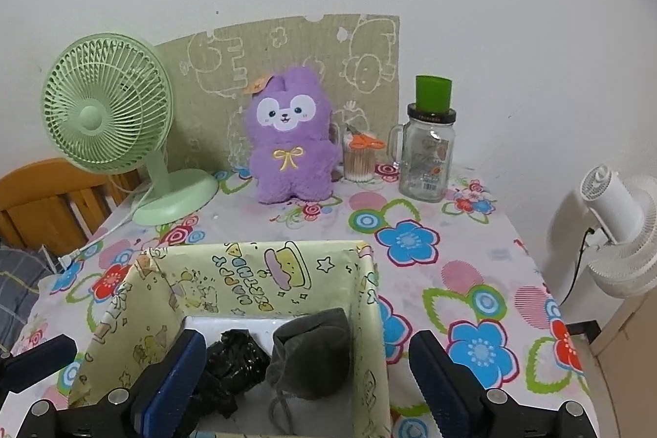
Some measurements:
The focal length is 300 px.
Of the purple plush toy @ (292, 139) and the grey soft pouch @ (314, 354), the more distant from the viewpoint is the purple plush toy.
In reality, the purple plush toy @ (292, 139) is 12.4 cm wide.
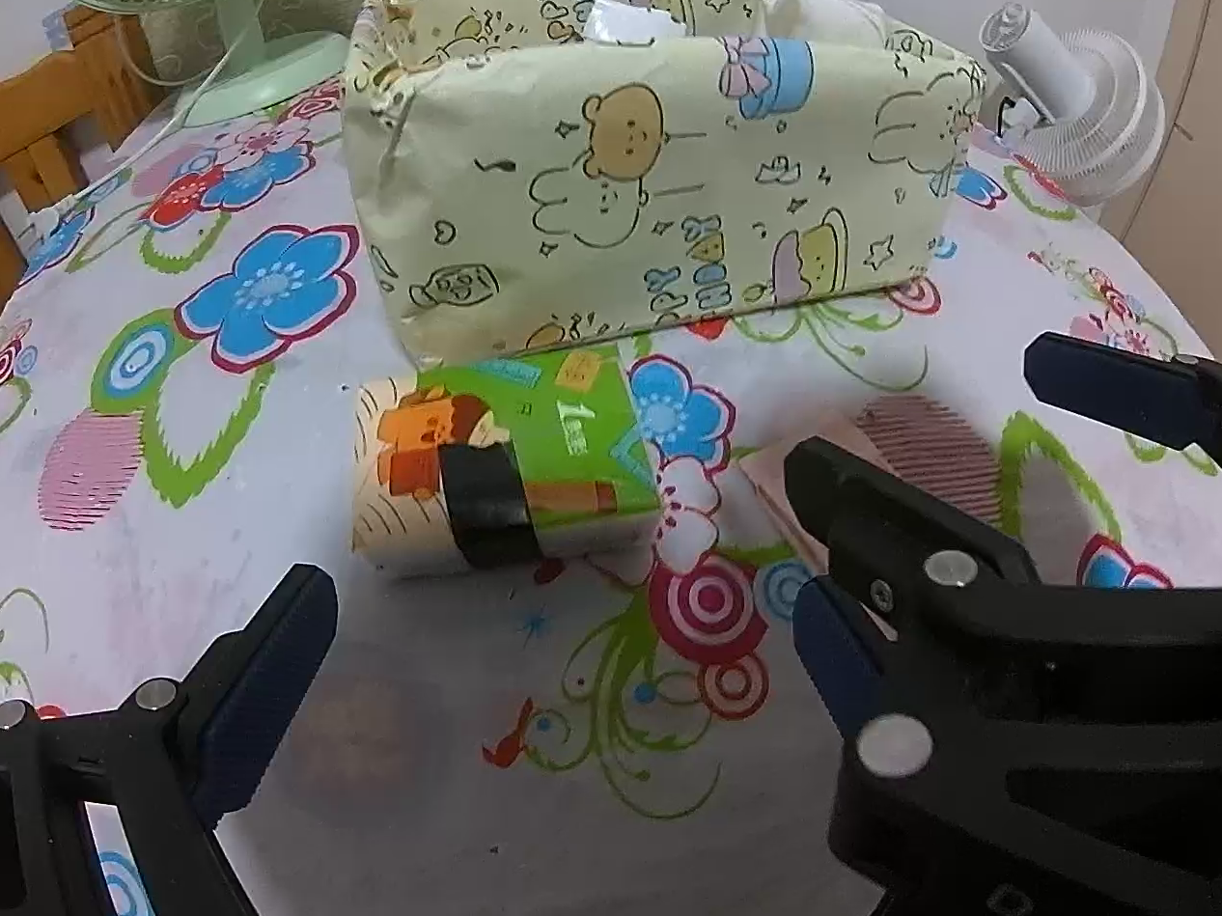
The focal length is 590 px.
In reality, the tissue pack @ (502, 471) is 6.8 cm wide.
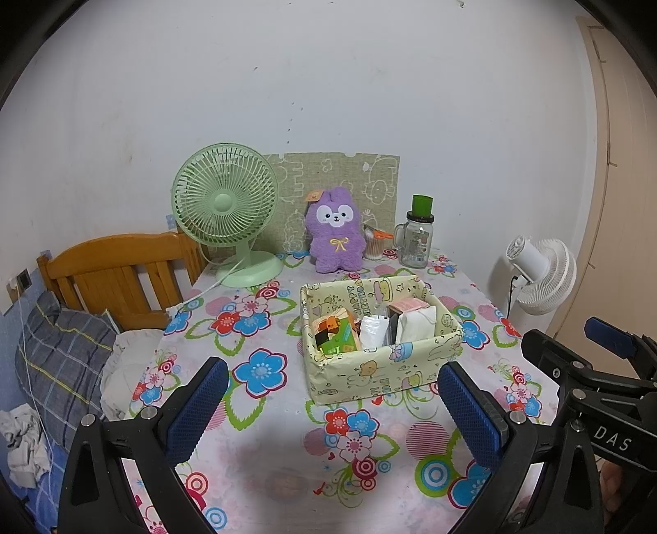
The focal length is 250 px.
In reality, the purple plush @ (337, 230) is 12.4 cm wide.
